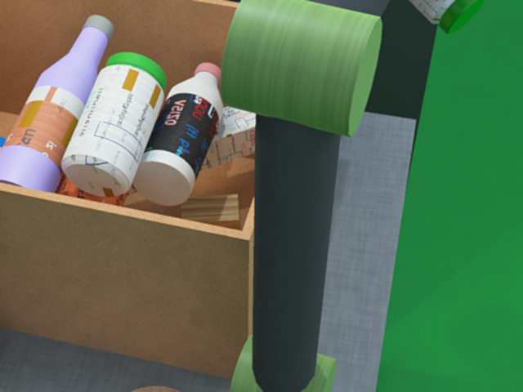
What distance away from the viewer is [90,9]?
1028mm

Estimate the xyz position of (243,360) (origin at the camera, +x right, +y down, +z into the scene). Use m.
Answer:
(-0.015, 0.134, 0.783)

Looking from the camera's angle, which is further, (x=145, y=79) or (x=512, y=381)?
(x=512, y=381)

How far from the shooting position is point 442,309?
196.8 cm

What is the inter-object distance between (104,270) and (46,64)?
346mm

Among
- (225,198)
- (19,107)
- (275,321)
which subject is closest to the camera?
(275,321)

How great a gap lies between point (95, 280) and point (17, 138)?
0.149m

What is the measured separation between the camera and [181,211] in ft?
3.548

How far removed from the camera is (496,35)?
2562mm

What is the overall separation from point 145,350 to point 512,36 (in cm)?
188.8

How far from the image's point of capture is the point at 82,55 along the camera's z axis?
3.151 feet

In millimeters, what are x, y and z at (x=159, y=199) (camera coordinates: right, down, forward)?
(-99, 4, 932)

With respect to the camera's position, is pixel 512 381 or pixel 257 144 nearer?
pixel 257 144

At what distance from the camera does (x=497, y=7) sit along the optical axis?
8.672 ft

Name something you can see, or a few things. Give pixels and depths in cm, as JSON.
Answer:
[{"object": "bottle", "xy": [181, 139], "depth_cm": 91.8}, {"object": "jar", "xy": [115, 126], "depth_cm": 86.1}]

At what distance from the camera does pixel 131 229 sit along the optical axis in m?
0.803

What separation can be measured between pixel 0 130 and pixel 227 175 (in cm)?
28.5

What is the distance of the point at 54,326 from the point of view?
0.950 m
